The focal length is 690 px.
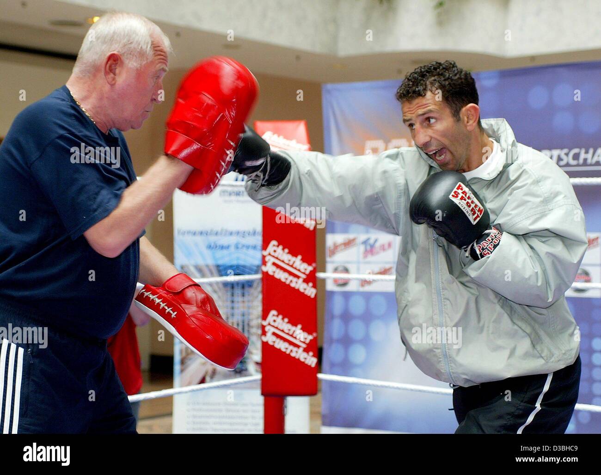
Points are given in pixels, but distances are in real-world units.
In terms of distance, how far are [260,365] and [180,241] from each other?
799mm

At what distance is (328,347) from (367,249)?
524 mm

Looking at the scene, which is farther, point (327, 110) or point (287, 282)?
point (327, 110)

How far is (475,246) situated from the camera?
149cm

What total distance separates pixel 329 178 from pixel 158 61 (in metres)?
0.53

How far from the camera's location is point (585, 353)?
2920 millimetres

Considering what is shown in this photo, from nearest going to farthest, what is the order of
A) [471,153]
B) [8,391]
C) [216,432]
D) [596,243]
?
[8,391] → [471,153] → [596,243] → [216,432]

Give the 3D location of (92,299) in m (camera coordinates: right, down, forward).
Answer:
(-0.38, 0.11, 1.27)

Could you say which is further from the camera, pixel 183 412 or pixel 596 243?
pixel 183 412

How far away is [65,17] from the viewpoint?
3.96 meters

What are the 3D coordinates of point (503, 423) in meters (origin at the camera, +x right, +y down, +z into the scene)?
(0.44, 0.41, 1.50)

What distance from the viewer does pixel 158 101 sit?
1398 mm

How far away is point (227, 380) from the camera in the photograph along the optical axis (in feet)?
8.18

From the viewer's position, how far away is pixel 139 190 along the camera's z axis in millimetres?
1203

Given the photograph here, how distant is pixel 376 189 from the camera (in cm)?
166

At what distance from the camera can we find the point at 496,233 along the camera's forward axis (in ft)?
4.89

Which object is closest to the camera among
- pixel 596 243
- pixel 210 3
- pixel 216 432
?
pixel 596 243

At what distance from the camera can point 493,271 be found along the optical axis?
144 cm

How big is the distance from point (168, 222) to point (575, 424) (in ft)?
11.7

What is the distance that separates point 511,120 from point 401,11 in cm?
197

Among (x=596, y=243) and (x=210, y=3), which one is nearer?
(x=596, y=243)

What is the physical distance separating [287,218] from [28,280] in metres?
1.16

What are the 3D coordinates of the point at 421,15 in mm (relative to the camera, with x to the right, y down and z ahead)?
(816, -1497, 4652)
